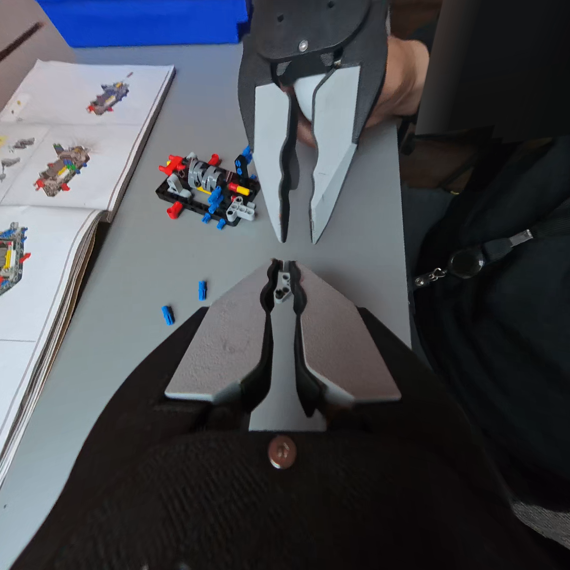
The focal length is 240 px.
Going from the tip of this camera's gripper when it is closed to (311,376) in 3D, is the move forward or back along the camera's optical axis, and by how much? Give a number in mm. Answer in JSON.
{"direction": "back", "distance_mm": 83}

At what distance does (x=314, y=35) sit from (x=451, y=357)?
0.282 meters

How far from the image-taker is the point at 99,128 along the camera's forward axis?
0.928ft

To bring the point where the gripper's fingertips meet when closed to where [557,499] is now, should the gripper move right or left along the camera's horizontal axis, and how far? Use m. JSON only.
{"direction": "right", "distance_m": 0.255}

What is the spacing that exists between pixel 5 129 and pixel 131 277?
27.9 centimetres

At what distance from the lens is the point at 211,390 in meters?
0.065

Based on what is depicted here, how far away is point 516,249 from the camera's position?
18.9cm

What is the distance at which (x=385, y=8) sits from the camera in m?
0.128

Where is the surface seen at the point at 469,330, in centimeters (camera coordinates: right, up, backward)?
(16.5, -4.0, -21.4)

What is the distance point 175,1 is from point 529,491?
70.8cm

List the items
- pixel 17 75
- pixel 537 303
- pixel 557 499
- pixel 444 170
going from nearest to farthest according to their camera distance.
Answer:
pixel 537 303 → pixel 557 499 → pixel 17 75 → pixel 444 170

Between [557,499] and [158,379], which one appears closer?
[158,379]

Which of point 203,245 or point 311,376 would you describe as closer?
point 311,376

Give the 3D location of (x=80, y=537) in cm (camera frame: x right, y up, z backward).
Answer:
(-3.4, -4.2, -3.9)

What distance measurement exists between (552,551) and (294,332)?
386 mm

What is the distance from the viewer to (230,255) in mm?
214

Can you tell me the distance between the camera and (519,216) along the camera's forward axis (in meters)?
0.197

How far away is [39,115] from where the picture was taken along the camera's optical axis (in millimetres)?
295

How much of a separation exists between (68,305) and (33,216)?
0.106 meters

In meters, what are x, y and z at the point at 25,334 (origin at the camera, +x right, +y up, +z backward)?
(-0.195, -0.037, -0.180)

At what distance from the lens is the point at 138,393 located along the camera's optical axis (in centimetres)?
6.5

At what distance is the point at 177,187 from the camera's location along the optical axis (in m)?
0.227

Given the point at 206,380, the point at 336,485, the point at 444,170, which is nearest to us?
the point at 336,485

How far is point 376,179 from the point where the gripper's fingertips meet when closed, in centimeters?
16.6

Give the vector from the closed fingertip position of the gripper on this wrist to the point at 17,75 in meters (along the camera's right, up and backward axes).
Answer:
(-0.383, 0.285, -0.190)

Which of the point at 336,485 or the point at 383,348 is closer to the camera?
the point at 336,485

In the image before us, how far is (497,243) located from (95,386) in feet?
1.084
